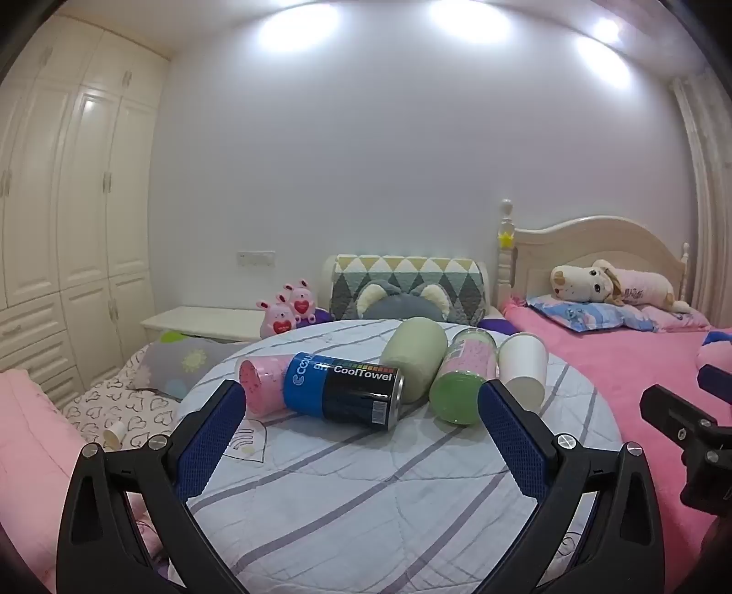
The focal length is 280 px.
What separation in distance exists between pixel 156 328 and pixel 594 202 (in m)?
2.47

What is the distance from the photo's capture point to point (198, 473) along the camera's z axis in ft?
0.21

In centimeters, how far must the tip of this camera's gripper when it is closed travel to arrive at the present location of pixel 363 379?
12.3

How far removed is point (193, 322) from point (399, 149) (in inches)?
53.09

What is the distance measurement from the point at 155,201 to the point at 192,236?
18.16 inches

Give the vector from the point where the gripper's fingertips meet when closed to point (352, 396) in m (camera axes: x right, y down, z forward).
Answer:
(-0.007, 0.051, 0.110)

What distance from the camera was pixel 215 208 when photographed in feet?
4.59

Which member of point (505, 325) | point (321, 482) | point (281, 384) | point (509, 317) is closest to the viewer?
point (321, 482)

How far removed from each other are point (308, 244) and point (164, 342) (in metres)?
0.85

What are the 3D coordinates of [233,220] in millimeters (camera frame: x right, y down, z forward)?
(-696, -438, 1400)

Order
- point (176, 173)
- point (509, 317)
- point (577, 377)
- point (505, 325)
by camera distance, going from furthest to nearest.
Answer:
point (176, 173)
point (509, 317)
point (505, 325)
point (577, 377)

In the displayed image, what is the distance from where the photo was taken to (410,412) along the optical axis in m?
0.28

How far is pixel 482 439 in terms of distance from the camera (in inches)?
8.93

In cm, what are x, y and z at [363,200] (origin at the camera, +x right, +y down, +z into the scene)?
(1.3, -47.1, 127.7)

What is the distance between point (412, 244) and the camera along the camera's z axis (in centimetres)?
129.3

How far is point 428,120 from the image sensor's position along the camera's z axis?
1125 mm

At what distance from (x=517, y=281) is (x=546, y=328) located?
1.246 feet

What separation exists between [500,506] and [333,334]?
400mm

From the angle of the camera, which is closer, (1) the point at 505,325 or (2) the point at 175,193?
(1) the point at 505,325

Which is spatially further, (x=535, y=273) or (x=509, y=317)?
(x=535, y=273)

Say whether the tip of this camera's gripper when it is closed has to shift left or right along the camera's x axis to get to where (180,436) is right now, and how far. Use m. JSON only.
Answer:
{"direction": "left", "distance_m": 0.055}

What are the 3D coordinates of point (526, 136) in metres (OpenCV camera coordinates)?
(0.833, -0.818, 1.057)

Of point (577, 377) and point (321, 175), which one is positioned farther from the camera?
point (321, 175)

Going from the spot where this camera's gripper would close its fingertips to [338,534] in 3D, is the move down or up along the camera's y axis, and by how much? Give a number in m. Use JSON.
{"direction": "down", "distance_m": 0.116}

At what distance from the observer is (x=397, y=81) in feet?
3.57

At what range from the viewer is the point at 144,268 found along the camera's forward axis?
60.24 inches

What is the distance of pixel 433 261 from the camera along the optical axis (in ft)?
4.02
